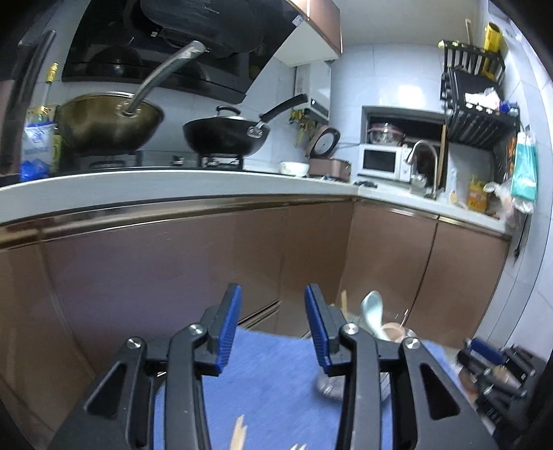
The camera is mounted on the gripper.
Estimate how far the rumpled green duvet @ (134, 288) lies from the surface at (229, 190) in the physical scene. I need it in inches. not in the image
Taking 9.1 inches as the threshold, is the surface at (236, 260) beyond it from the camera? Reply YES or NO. YES
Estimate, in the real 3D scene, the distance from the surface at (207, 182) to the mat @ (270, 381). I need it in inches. 14.8 inches
